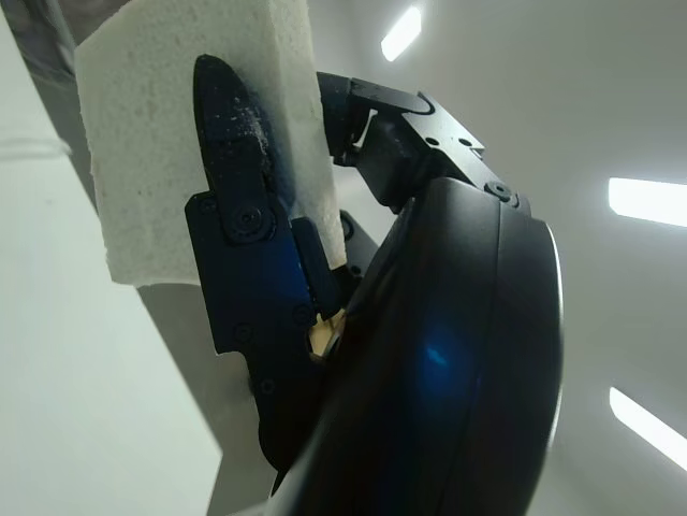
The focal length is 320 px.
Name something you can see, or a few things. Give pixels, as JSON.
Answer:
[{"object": "bread", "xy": [193, 128]}]

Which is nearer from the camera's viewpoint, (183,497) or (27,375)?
(27,375)

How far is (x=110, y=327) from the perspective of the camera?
1.568ft

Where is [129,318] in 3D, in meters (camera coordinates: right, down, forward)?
(-0.336, 0.110, 0.534)

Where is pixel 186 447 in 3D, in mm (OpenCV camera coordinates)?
(-260, 348, 572)

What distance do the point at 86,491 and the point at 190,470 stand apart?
9.86 inches

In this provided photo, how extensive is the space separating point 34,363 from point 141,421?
0.648ft

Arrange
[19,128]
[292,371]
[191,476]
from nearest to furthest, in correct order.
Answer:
1. [292,371]
2. [19,128]
3. [191,476]

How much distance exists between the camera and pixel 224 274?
0.244 ft

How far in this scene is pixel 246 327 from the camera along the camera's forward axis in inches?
2.87

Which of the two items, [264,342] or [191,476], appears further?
[191,476]

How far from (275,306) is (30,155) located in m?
0.544

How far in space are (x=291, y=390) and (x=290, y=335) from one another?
1.2 cm

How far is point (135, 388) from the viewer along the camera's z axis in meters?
0.488

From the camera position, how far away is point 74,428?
0.356 m

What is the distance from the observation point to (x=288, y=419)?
0.070 meters

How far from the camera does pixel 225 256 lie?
75 mm

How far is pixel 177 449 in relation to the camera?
21.34 inches
